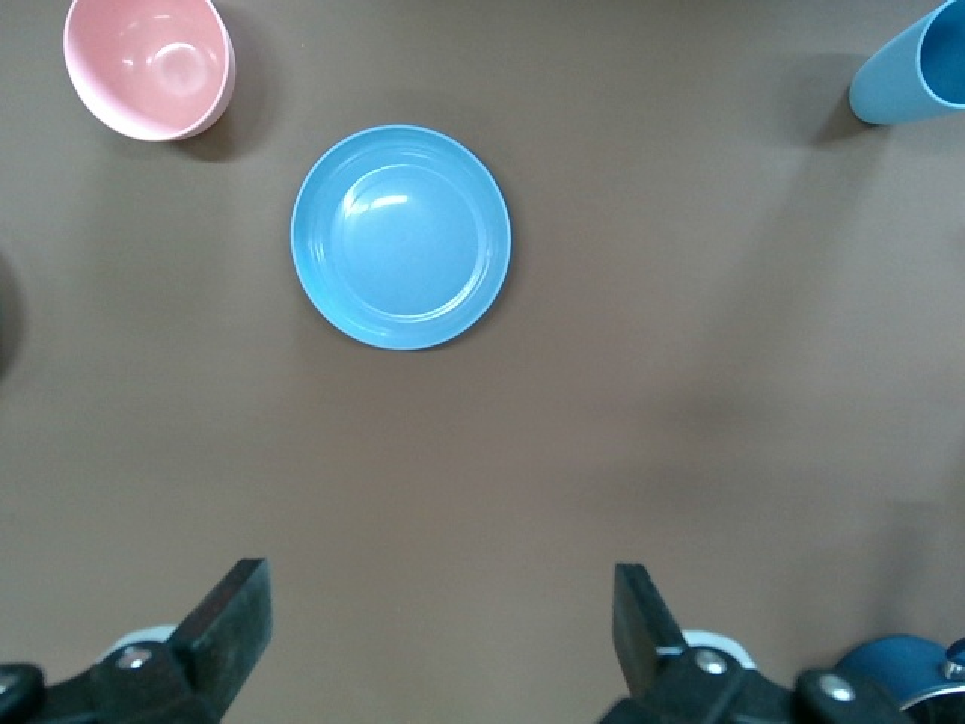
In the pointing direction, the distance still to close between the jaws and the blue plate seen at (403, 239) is 15.6 in.
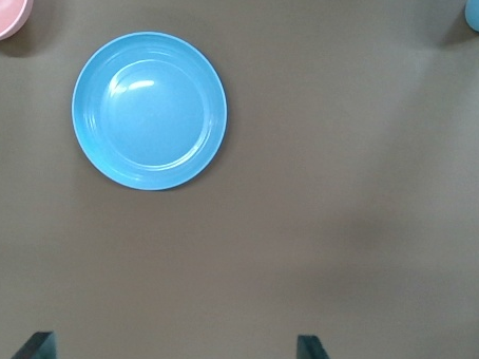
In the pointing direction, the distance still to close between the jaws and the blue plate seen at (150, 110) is 15.5 in.
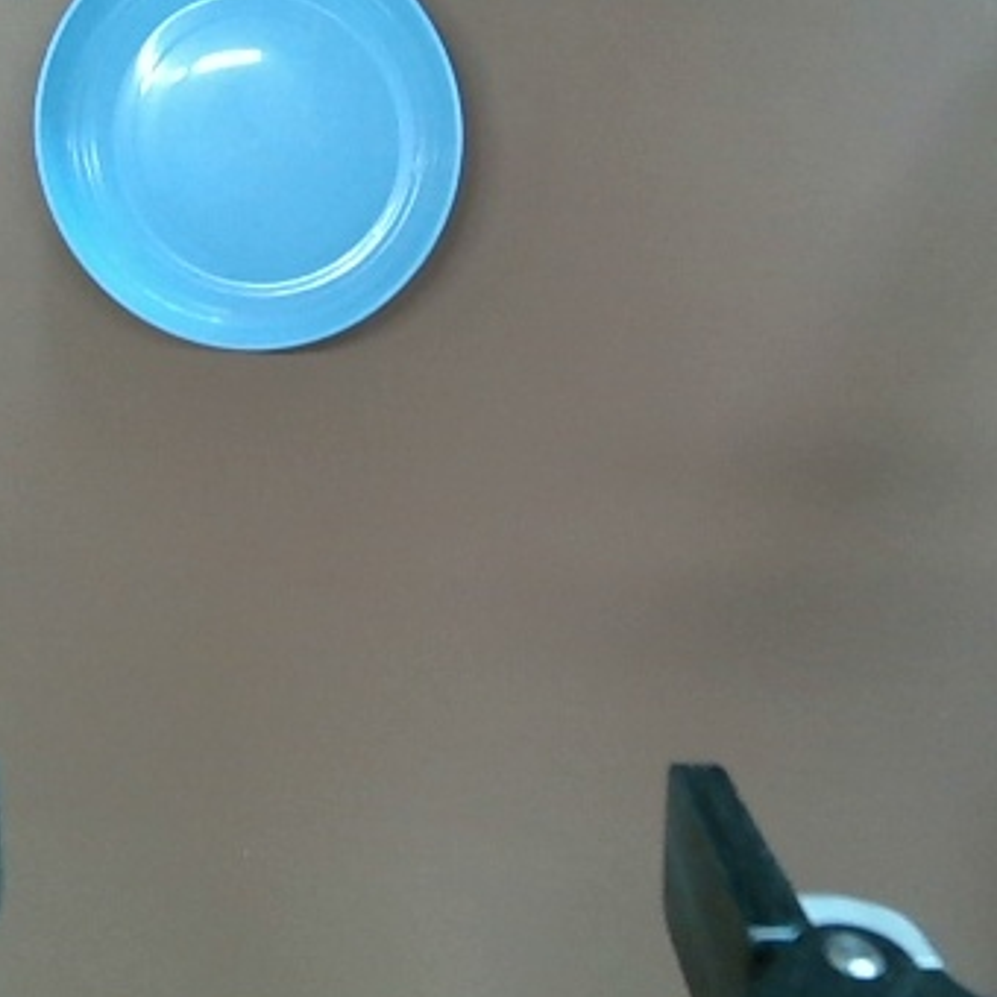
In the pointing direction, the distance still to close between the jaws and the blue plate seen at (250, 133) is 15.6 in.
